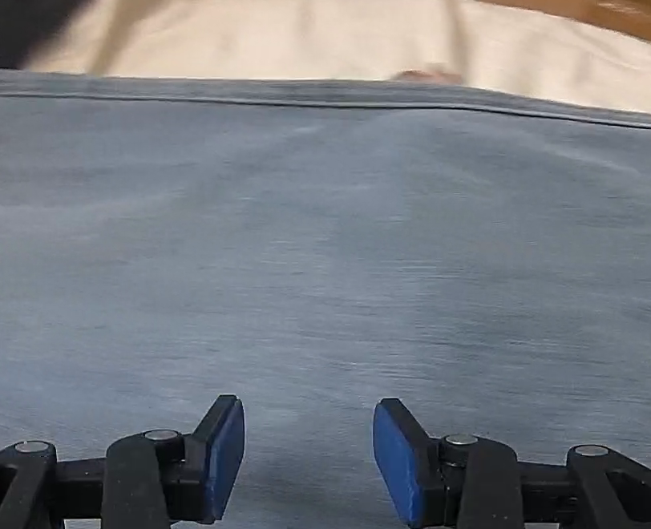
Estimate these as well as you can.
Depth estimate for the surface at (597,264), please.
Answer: 8.5 inches
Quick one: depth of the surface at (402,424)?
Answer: 4.4 inches
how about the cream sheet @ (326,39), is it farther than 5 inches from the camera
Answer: yes
